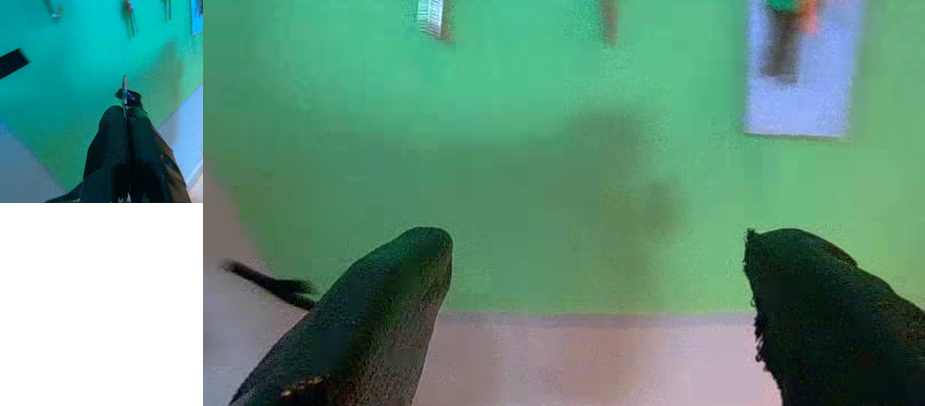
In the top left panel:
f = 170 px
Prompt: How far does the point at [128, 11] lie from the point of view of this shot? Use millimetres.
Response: Approximately 217 millimetres.

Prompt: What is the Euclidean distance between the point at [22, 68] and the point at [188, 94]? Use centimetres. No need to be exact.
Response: Somewhere around 37 centimetres.

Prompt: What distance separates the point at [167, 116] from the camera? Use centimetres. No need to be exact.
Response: The point at [167, 116] sits about 38 centimetres away.

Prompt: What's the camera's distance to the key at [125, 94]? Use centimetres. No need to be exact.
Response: Somewhere near 10 centimetres.

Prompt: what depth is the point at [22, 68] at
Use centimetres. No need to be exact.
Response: Close to 17 centimetres.

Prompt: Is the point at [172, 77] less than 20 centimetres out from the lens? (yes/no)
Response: no

